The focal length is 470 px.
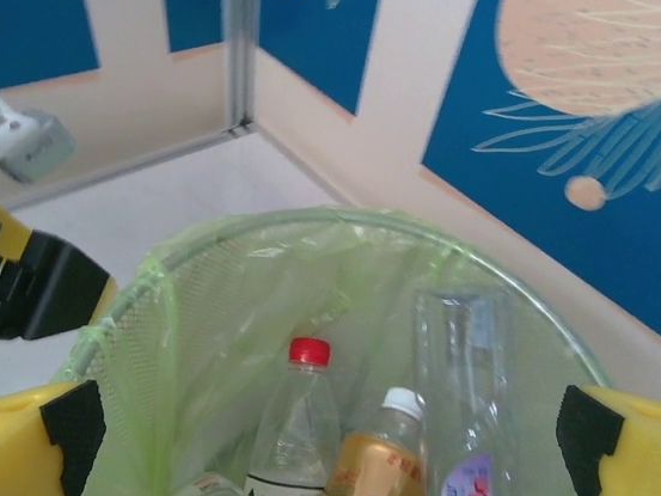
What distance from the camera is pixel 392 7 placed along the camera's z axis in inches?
21.44

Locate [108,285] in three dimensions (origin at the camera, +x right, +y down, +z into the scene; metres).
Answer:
(-0.145, 0.024, 0.304)

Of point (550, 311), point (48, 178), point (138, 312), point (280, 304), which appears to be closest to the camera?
point (138, 312)

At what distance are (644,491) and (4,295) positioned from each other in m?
0.30

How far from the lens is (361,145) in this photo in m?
0.68

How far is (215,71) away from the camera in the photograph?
80.4 centimetres

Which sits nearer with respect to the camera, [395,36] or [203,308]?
[203,308]

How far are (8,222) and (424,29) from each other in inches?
17.79

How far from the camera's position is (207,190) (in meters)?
0.71

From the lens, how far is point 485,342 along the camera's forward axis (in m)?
0.29

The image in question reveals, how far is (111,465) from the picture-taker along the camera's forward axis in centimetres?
23.1

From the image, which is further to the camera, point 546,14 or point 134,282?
point 546,14

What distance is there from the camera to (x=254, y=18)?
2.460 feet

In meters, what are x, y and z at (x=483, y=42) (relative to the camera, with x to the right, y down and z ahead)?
(0.157, -0.211, 0.477)

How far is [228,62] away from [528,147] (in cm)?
54.1

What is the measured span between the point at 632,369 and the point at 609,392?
50.4 centimetres

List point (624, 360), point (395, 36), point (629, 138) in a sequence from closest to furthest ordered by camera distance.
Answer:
point (629, 138), point (624, 360), point (395, 36)

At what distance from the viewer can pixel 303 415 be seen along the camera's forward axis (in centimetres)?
35.7

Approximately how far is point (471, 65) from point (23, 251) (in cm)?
44.8

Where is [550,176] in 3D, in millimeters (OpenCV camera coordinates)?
(226, -74, 483)

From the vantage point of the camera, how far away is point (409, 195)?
0.65 m

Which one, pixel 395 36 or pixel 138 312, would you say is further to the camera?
pixel 395 36

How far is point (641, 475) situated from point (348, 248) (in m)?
0.23
